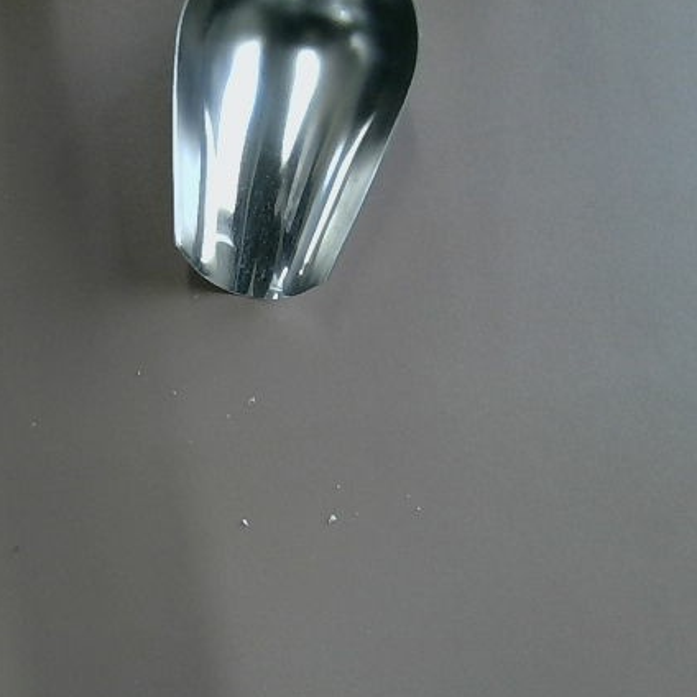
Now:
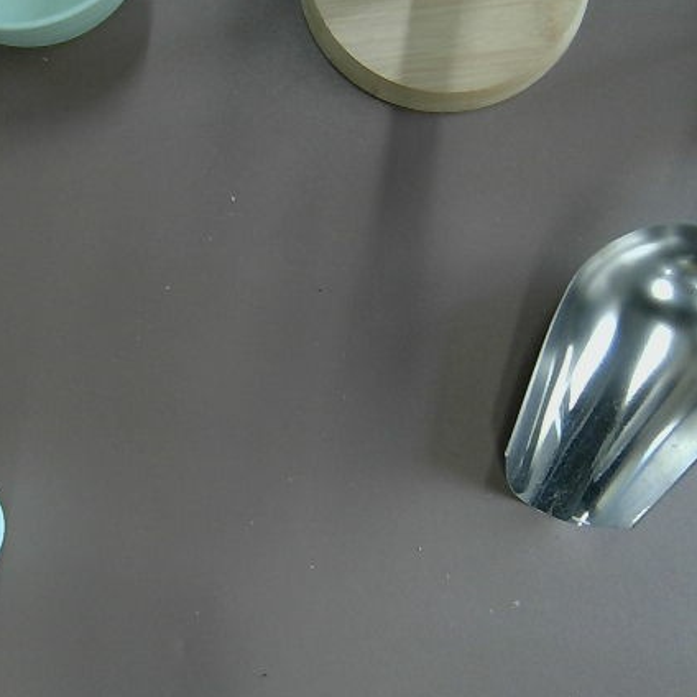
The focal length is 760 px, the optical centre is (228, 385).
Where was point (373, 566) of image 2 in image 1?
[96, 405]
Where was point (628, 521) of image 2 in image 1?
[326, 273]
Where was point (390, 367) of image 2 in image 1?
[56, 193]
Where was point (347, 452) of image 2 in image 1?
[37, 296]
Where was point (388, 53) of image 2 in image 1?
out of view
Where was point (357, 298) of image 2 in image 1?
[3, 130]
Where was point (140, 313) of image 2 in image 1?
out of view
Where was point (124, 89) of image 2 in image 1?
out of view
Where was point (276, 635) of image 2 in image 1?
[17, 503]
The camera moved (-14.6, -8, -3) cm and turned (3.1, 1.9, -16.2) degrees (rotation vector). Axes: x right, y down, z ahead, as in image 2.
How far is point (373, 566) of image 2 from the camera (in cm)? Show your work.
In image 1: (96, 405)
Lens distortion: small
Corrected for the turn = (96, 405) rotated by (-3.1, -1.9, 16.2) degrees = (64, 404)
Disparity in x = 64 - 373 = -309 px
Pixels from centre = 64 - 228 = -164 px
Depth = (focal length × move right - pixels from centre × move ahead) / disparity = (760 × (-14.6) - (-164) × (-3)) / (-309) = (-11096 - 492) / (-309) = -11588 / (-309) = 37.5 cm
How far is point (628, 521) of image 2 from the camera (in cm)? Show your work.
In image 1: (326, 273)
Lens distortion: small
Corrected for the turn = (326, 273) rotated by (-3.1, -1.9, 16.2) degrees = (322, 342)
Disparity in x = 322 - 628 = -306 px
Pixels from centre = 322 - 228 = 94 px
Depth = (focal length × move right - pixels from centre × move ahead) / disparity = (760 × (-14.6) - 94 × (-3)) / (-306) = (-11096 - (-282)) / (-306) = -10814 / (-306) = 35.3 cm
